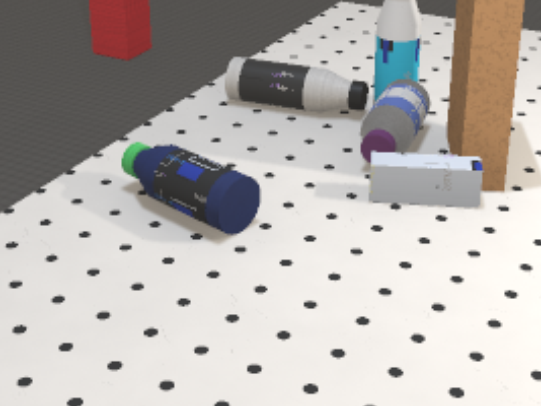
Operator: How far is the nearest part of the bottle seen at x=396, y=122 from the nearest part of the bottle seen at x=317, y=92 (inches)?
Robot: 0.8
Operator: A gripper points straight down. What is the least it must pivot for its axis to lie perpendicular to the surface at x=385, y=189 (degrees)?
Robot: 90
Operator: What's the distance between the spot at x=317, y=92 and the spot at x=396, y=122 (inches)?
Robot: 4.8
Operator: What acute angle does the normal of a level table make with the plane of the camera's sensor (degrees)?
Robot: 29
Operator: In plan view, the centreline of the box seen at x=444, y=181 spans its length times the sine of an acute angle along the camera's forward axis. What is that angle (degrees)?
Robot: 7
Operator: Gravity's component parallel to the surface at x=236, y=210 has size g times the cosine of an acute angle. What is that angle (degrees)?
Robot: 0
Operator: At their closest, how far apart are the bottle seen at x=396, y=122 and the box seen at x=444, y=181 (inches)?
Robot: 1.0
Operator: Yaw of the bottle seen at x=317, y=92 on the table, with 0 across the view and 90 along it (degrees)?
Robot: 21
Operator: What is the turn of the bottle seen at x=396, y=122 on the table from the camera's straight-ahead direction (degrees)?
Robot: 20
